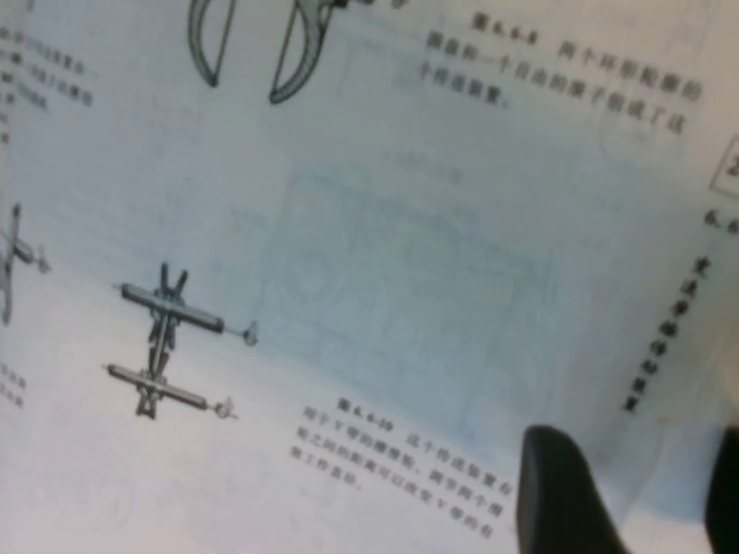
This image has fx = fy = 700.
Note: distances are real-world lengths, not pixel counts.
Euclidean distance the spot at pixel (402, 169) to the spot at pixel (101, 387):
87 mm
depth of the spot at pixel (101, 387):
163 mm
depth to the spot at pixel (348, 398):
146 mm
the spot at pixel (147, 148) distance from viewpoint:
147 mm
